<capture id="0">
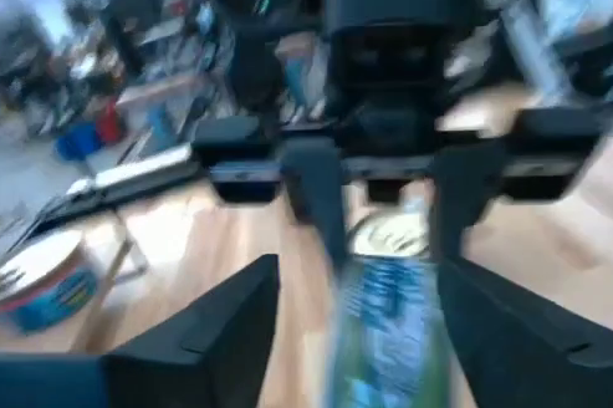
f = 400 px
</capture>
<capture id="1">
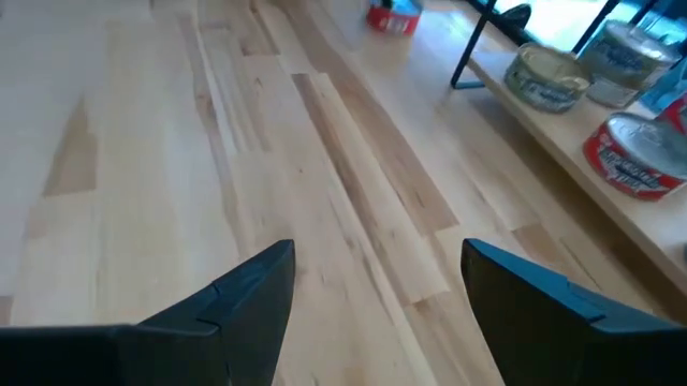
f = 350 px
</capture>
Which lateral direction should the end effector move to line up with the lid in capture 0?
left

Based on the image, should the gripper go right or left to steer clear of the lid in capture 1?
left

